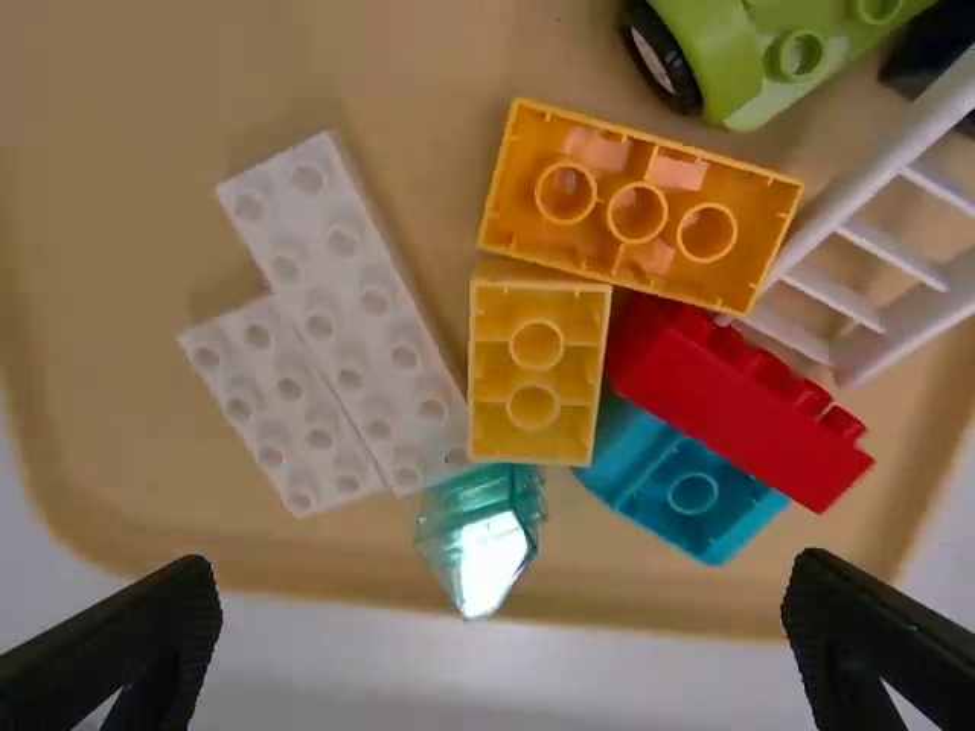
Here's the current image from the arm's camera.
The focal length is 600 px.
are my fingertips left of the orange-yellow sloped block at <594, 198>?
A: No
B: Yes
B
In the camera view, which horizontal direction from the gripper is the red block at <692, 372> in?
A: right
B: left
A
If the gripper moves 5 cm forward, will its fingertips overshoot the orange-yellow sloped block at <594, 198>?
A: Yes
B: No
B
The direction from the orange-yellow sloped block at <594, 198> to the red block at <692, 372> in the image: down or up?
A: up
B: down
B
